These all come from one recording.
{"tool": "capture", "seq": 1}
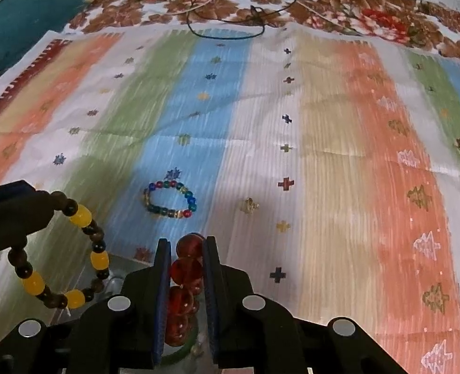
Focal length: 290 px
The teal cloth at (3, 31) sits 564 mm from the camera.
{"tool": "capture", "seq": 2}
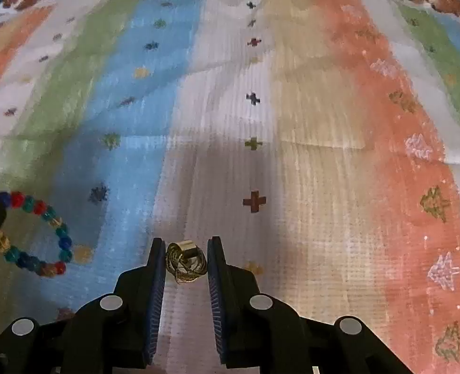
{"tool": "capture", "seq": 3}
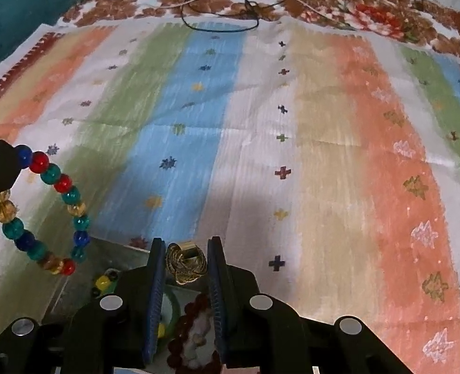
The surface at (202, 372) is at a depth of 207 mm.
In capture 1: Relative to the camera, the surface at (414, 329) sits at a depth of 227 mm.
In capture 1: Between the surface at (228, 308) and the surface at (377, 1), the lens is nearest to the surface at (228, 308).
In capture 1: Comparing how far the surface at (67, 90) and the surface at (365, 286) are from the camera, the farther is the surface at (67, 90).
